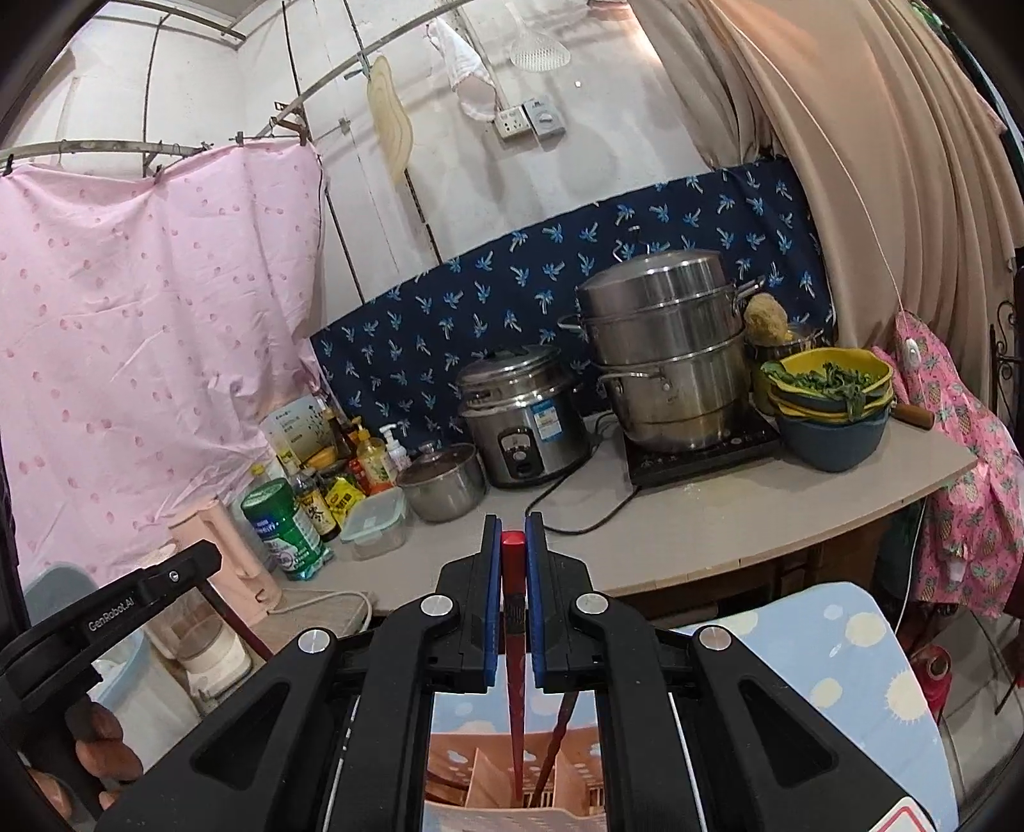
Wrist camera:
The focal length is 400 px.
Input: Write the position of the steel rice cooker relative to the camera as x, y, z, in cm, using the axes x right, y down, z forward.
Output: (1.1, -3.0, 76.2)
